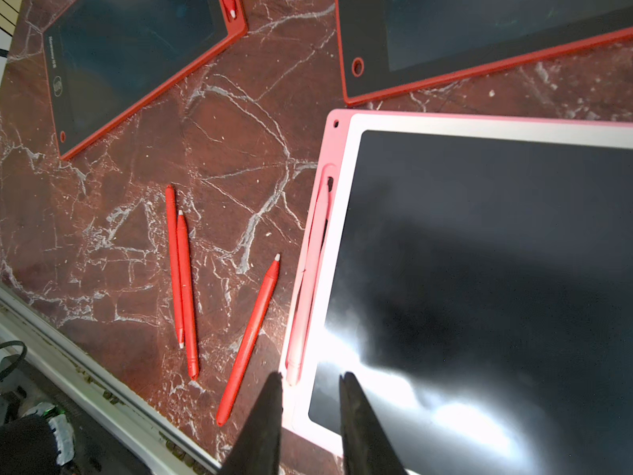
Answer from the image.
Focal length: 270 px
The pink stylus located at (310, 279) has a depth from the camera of 166mm.
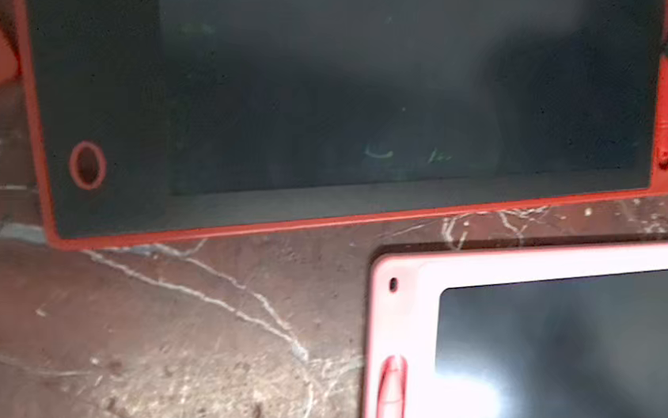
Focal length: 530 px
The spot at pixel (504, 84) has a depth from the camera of 177mm.
